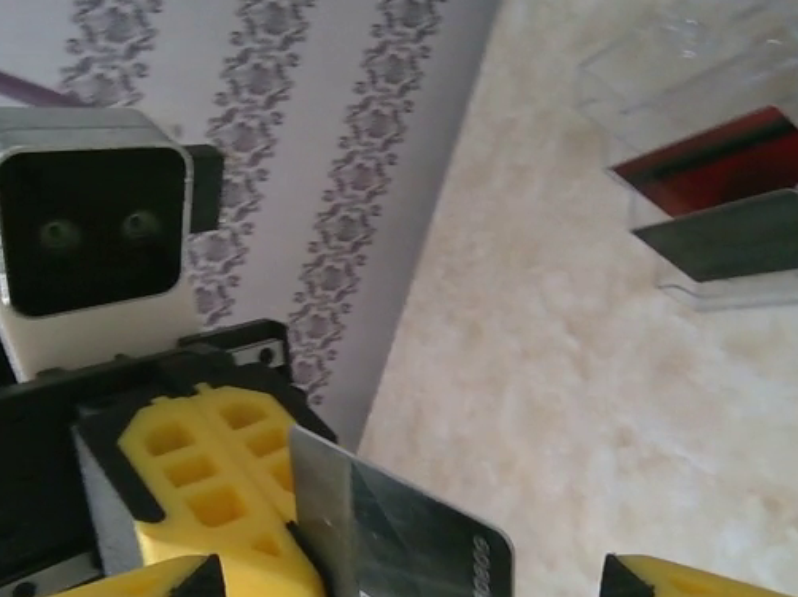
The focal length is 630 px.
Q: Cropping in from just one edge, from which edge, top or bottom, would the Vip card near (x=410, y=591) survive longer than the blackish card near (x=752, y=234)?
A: Top
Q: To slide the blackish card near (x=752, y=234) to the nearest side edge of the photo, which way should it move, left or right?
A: Right
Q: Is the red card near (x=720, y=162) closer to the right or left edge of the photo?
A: Right
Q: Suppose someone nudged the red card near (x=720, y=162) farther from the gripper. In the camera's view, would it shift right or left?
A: Right
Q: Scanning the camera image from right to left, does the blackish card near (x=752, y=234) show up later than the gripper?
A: No
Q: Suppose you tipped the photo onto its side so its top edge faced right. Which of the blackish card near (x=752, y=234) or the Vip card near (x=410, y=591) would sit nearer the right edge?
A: The blackish card
